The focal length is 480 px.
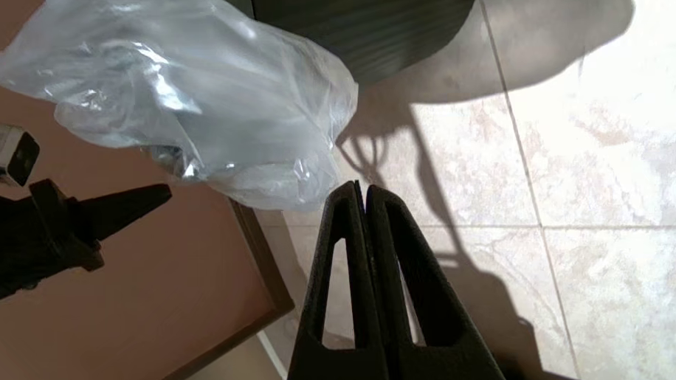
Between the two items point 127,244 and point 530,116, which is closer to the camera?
point 530,116

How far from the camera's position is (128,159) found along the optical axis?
2.741ft

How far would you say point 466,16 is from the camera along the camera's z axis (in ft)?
1.485

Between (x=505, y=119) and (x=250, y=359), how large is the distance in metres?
0.950

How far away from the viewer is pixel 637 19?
359 millimetres

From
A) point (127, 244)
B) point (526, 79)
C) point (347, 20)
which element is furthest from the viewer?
point (127, 244)

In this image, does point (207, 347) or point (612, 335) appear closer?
point (612, 335)

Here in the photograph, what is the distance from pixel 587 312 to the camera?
0.481 metres

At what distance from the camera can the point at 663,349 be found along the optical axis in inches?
17.15

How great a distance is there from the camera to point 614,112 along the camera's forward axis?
394 millimetres

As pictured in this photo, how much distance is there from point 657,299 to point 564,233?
9.6 cm

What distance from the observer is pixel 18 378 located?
72.3 centimetres

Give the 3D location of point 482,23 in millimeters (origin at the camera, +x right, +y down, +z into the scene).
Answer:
(131, -151, 450)

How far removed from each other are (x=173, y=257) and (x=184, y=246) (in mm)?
28

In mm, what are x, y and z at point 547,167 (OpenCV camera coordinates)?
(196, -21, 455)

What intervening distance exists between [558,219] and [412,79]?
0.212 meters

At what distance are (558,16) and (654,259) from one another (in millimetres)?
221

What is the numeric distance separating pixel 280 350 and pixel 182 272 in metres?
0.383

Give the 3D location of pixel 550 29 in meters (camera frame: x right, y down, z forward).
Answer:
(0.175, -0.132, 0.407)

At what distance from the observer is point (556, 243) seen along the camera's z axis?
47.8 cm

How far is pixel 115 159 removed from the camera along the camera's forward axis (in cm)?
82.3

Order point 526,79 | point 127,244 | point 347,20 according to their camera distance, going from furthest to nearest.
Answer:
point 127,244
point 526,79
point 347,20

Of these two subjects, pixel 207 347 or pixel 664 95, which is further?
pixel 207 347
